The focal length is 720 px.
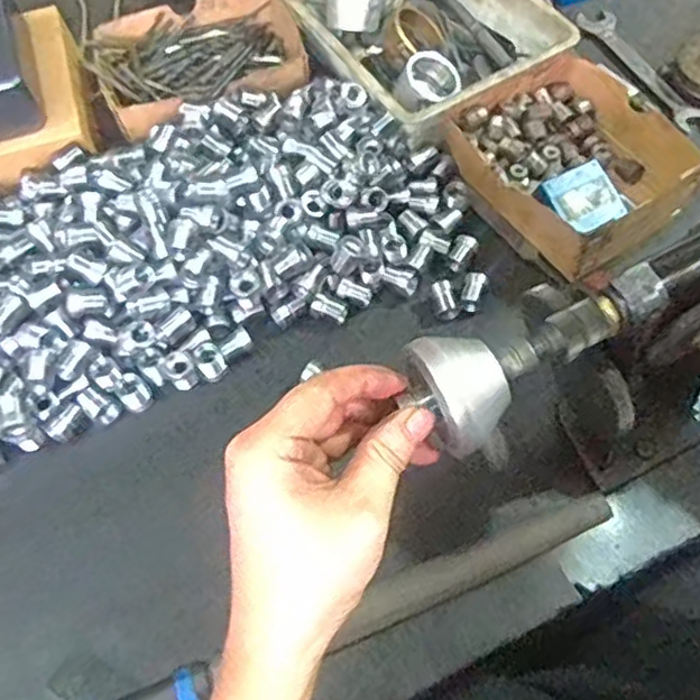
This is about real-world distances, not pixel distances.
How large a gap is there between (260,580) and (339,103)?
0.429 metres

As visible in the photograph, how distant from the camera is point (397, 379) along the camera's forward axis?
0.306 metres

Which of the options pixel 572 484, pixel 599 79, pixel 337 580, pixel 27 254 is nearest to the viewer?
pixel 337 580

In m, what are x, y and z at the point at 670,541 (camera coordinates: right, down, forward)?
(0.194, 0.116, 0.436)

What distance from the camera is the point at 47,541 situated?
1.529 ft

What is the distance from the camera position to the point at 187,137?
55.9cm

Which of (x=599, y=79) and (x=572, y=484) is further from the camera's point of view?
(x=599, y=79)

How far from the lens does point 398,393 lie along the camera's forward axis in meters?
0.305

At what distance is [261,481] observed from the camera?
0.896ft

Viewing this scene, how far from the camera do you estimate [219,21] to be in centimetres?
65.9

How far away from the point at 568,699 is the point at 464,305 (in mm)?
278

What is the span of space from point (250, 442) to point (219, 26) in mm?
515

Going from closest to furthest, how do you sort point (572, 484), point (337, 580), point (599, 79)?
1. point (337, 580)
2. point (572, 484)
3. point (599, 79)

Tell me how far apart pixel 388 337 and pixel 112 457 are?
0.671 ft

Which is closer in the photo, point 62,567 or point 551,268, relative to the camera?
point 62,567

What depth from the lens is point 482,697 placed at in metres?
0.522

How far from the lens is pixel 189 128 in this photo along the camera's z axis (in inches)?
22.15

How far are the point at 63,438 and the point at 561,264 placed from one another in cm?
36.7

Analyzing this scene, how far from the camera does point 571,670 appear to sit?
505 mm

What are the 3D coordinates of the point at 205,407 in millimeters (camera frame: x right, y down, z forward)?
(-99, 40, 506)

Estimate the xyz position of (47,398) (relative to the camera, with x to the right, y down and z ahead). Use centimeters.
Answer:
(-20.2, 3.2, 49.4)

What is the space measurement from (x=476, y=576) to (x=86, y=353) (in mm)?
289
